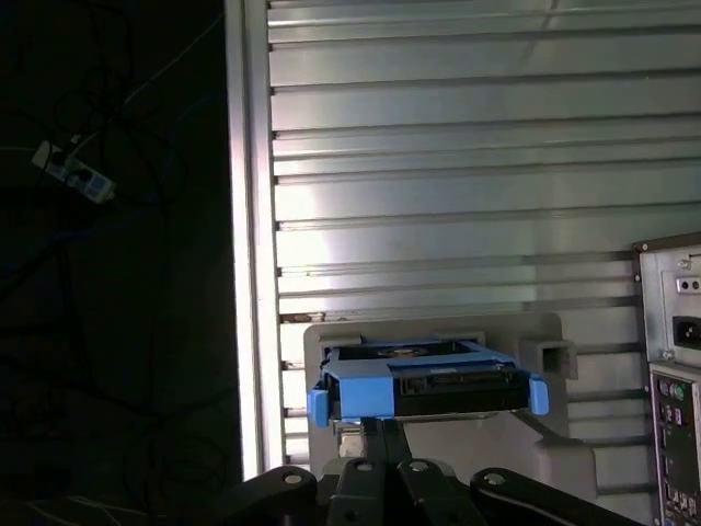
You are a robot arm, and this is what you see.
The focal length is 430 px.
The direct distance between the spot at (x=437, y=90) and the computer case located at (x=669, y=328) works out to 10.9 inches.
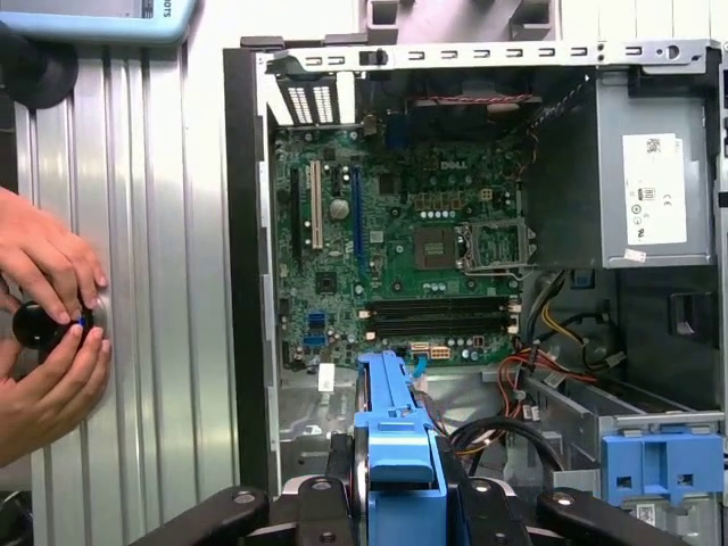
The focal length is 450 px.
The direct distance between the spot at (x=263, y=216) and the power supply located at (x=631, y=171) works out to 10.3 inches.
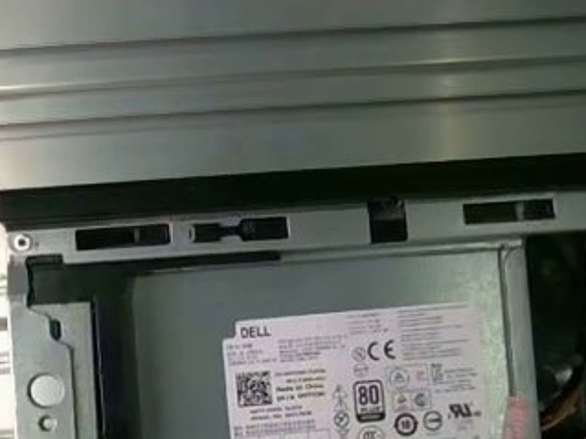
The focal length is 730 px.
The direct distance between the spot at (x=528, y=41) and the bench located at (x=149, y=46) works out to 8.0 inches.
